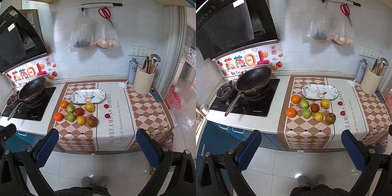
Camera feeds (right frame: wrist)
Operator: Find which of the spot at 312,25 and the spot at 288,31 lies farther from the camera.
A: the spot at 288,31 B: the spot at 312,25
Robot: A: the spot at 288,31
Operator: Find which of the spot at 267,40 and the spot at 267,60 lies farther from the camera.
A: the spot at 267,60 B: the spot at 267,40
Robot: A: the spot at 267,60
Operator: Find which of the spot at 292,19 and the spot at 296,34 lies farther from the camera.
A: the spot at 292,19 B: the spot at 296,34
Robot: B: the spot at 296,34
Operator: Find which of the spot at 245,73 and the bench at 272,121 lies farther from the camera.
A: the bench at 272,121 B: the spot at 245,73
Robot: B: the spot at 245,73
